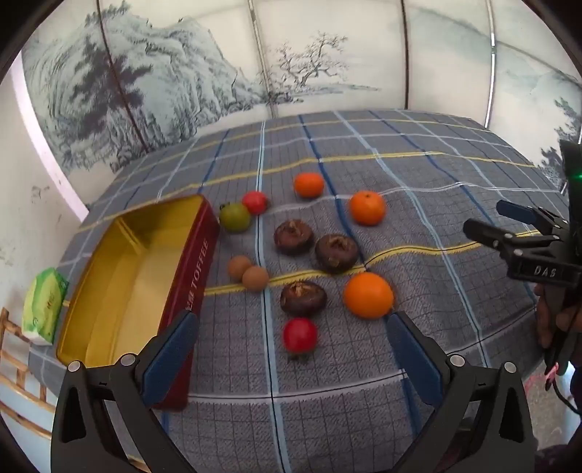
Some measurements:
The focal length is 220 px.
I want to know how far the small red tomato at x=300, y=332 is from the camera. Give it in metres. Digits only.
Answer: 0.15
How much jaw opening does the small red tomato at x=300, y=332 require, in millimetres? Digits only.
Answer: 25
